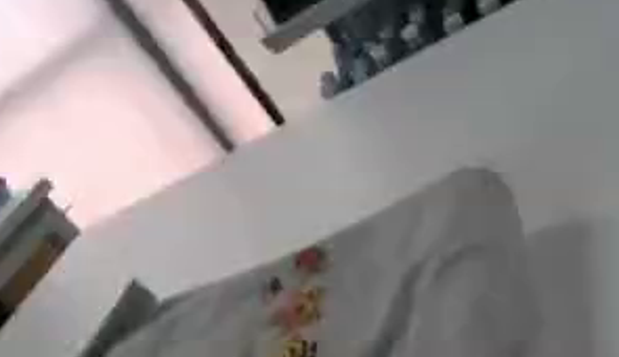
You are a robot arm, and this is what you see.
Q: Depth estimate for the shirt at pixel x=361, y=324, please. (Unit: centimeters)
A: 26.6 cm
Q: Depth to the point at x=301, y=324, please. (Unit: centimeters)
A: 29.0 cm
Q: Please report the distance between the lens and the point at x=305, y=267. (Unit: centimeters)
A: 31.8 cm
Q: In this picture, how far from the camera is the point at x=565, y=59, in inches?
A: 15.4 in
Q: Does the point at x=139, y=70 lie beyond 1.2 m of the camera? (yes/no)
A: yes
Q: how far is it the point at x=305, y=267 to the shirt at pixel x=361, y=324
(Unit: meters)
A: 0.059 m
